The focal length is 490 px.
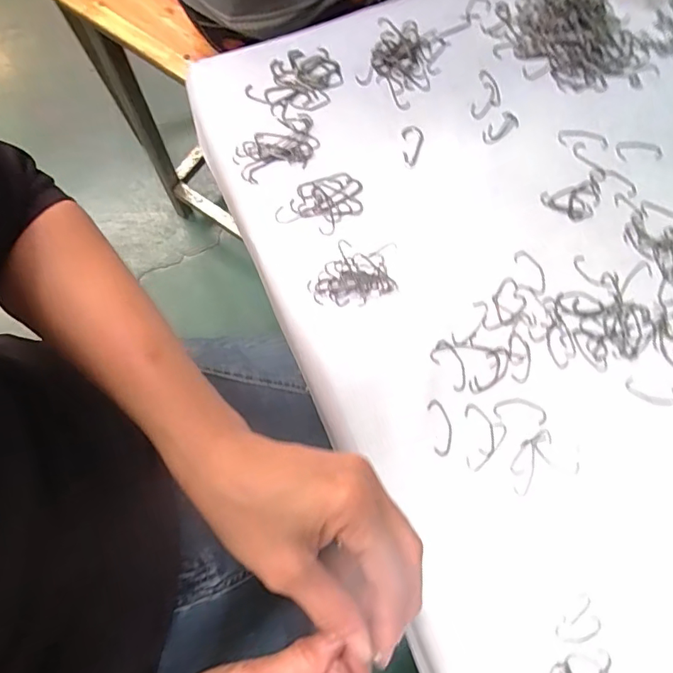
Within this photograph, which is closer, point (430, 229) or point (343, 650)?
point (343, 650)

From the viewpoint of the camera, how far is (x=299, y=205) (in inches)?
15.43

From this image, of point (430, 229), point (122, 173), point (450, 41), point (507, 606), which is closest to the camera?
point (507, 606)

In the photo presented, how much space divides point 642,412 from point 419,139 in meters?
0.278

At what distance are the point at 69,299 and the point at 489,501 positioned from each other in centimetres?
29.9

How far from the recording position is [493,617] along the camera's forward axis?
0.337 meters

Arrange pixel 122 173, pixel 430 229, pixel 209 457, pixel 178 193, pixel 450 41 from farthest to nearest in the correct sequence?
pixel 122 173 > pixel 178 193 > pixel 450 41 > pixel 430 229 > pixel 209 457

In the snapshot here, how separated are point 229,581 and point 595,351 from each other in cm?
33.1

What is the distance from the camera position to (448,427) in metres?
0.356

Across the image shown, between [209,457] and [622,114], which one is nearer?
[209,457]

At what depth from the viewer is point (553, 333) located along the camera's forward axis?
1.235 ft

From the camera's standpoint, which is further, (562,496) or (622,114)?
(622,114)

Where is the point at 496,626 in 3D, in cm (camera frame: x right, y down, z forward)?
(11.1, 20.1, 33.6)

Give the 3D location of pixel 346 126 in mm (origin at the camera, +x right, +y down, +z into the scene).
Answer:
(9, -178, 411)

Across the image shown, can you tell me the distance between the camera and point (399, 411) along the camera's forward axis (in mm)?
354

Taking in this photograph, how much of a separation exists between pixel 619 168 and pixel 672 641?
1.175 ft

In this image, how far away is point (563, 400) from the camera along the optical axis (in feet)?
1.190

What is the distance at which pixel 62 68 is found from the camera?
1.397 metres

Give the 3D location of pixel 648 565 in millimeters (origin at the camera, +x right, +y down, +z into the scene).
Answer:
(217, 160, 338)

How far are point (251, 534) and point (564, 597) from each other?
0.804 ft

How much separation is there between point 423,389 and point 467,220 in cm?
14.3

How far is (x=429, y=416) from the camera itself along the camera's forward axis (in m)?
0.356

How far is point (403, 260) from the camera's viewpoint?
0.384 metres
